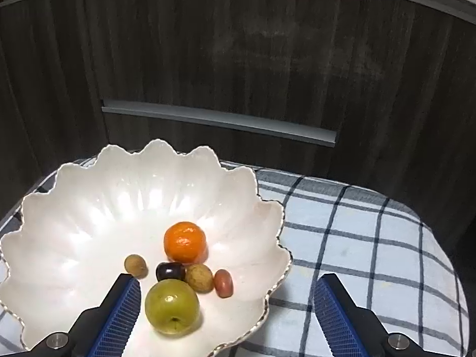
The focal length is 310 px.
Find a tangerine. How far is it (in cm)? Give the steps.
Pixel: (185, 242)
Endpoints: (182, 221), (187, 264)
Size in the image = sqrt((187 - 182)^2 + (264 - 221)^2) = 43 px
Actual size ≈ 4.3 cm
Depth = focal length * actual size / size in the image = 310 * 4.3 / 43 = 31.0 cm
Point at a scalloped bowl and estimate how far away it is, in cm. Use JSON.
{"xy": [81, 220], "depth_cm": 34.3}
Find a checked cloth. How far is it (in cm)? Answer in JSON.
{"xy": [366, 250], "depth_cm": 33.6}
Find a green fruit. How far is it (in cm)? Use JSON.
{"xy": [171, 307], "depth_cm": 24.1}
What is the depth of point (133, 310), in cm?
10.7
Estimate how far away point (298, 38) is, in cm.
51.9
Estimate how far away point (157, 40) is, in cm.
59.7
